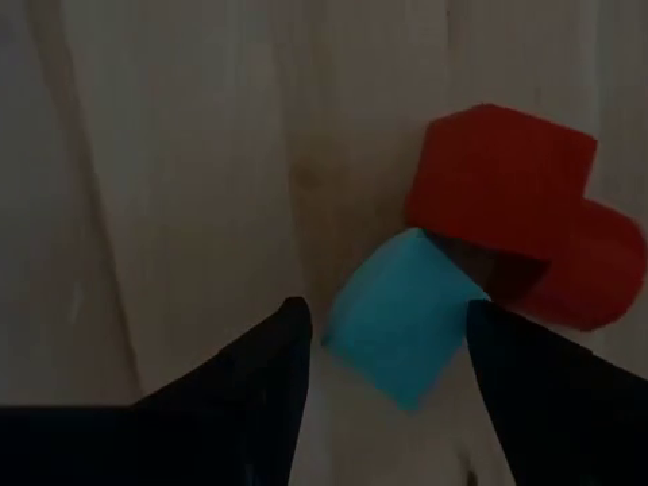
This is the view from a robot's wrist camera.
Where does the small light-blue block @ (397, 315) lie vertically with respect to the gripper's line of approach, according to the wrist camera? Roughly is fine.
6 mm up
How far left or right should I steer the arm to line up with the red block @ (502, 181)?
A: 22 mm to the left
B: 22 mm to the right
B
How far into the scene is the red block @ (502, 181), counting from the camera?
A: 389 mm
B: 195 mm
C: 97 mm
C
